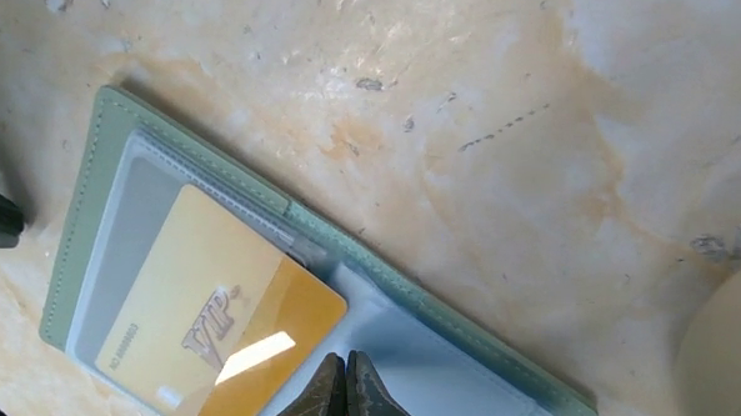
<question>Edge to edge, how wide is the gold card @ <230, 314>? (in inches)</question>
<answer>Approximately 2.2 inches.</answer>
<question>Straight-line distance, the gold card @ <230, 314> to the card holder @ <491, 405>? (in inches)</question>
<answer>3.1 inches or so.</answer>
